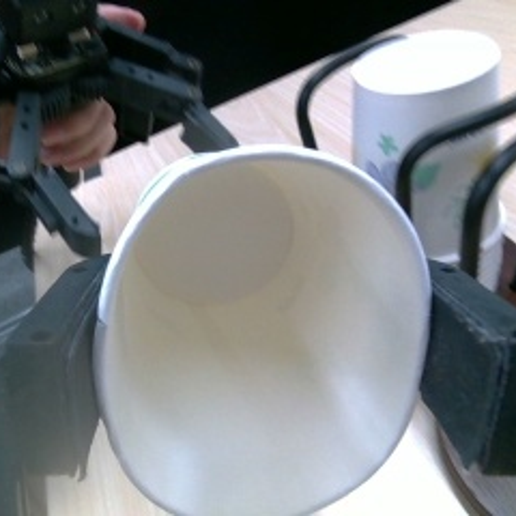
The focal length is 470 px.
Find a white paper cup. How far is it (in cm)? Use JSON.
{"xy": [261, 332], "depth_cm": 13.2}
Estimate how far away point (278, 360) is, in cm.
12.0
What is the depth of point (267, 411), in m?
0.10
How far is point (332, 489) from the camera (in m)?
0.09
